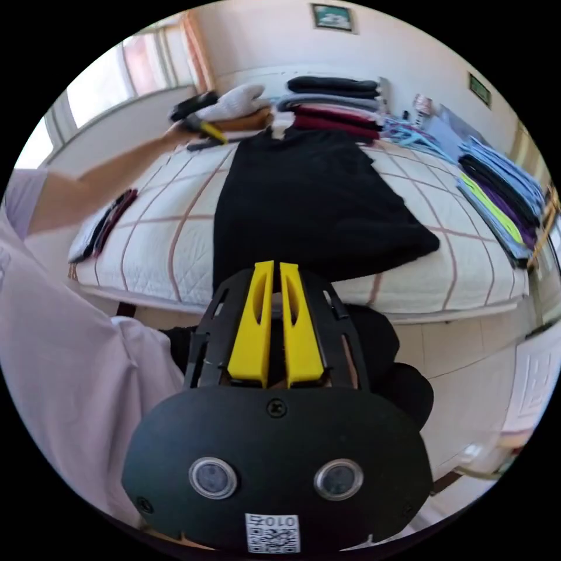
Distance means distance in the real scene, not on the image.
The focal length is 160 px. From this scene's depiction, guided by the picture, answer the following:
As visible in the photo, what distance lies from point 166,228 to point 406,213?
20.09 inches

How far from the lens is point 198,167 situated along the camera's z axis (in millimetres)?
433

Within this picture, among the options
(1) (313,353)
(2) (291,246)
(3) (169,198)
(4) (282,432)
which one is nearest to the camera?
(4) (282,432)

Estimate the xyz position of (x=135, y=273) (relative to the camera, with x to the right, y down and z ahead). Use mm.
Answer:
(-354, -37, 306)

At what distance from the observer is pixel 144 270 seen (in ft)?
0.983

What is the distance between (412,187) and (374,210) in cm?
24.3

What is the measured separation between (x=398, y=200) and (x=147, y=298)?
633 millimetres

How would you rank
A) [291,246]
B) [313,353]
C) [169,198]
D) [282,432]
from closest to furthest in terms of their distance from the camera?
[282,432] → [313,353] → [291,246] → [169,198]

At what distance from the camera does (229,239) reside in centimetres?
25.5

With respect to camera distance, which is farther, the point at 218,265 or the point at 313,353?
the point at 218,265

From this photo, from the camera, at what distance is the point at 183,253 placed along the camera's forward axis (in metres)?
0.284

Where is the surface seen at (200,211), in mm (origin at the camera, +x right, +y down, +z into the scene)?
(-178, -169, 311)

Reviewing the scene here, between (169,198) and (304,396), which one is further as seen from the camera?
(169,198)

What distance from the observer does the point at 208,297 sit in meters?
0.304

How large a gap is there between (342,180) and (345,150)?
16.2 cm

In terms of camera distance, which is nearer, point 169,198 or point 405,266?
point 405,266

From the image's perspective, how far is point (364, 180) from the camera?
0.280m

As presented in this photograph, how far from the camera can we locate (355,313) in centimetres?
26.2

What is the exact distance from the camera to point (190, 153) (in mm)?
524

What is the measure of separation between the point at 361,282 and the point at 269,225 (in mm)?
178

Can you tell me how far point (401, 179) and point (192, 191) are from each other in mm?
577

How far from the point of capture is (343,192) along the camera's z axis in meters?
0.260

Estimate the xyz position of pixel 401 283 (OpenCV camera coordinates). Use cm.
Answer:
(21.2, -0.8, 24.5)
